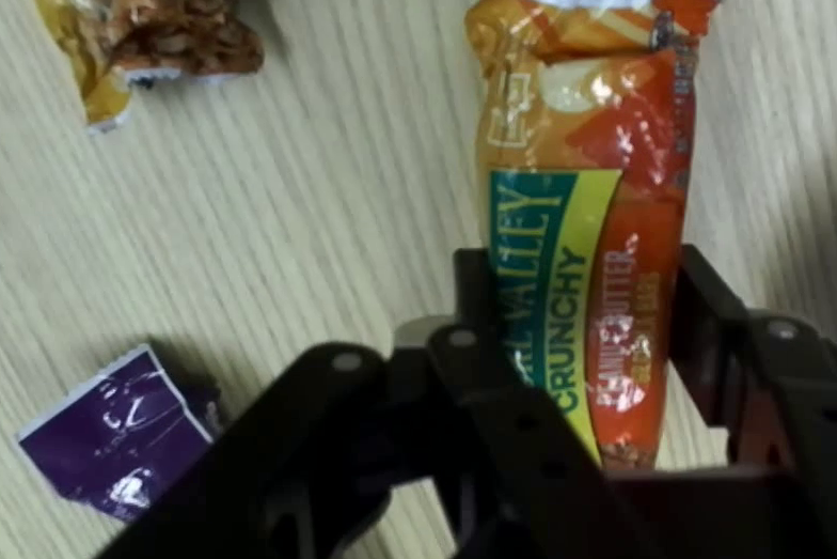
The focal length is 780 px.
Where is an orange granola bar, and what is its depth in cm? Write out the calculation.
Location: (571, 126)
Edge pixels: (484, 202), (681, 228)
Span in the image = sqrt((681 - 484)^2 + (228 - 202)^2) = 199 px
Physical span ≈ 3.9 cm
Distance = focal length * physical span / span in the image = 780 * 3.9 / 199 = 15.3 cm
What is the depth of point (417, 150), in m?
0.202
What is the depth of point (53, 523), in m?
0.242
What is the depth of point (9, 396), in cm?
22.9
